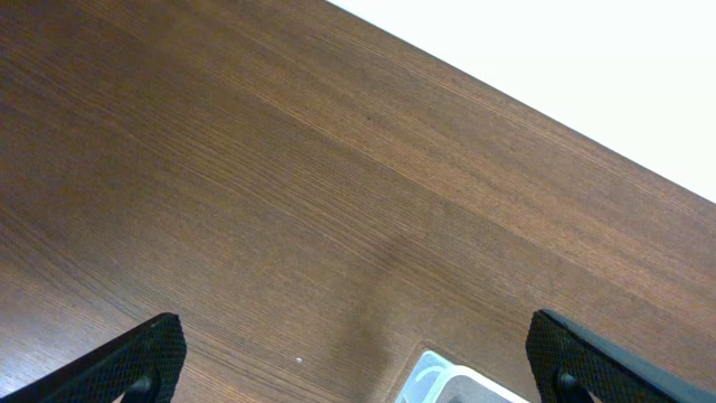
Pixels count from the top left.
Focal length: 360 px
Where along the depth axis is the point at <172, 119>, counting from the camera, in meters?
I'd estimate 0.405 meters.
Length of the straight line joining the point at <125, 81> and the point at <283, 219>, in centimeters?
roughly 24.0 centimeters
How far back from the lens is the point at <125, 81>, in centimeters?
That's 40.7 centimeters.
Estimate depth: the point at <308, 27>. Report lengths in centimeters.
It's roughly 43.5 centimeters from the lens.
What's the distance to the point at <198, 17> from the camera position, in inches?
It's 16.8 inches away.
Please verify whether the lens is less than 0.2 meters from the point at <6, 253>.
no
